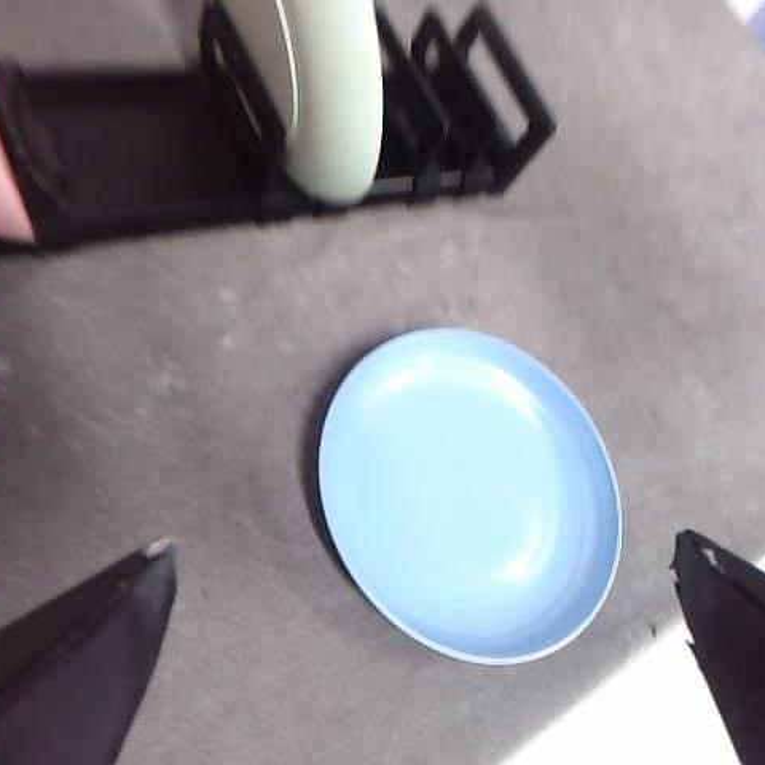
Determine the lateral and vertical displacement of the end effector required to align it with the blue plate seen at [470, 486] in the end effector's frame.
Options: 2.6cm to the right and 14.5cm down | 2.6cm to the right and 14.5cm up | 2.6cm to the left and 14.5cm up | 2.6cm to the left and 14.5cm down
2.6cm to the right and 14.5cm down
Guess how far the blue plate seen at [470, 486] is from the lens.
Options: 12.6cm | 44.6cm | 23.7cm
44.6cm
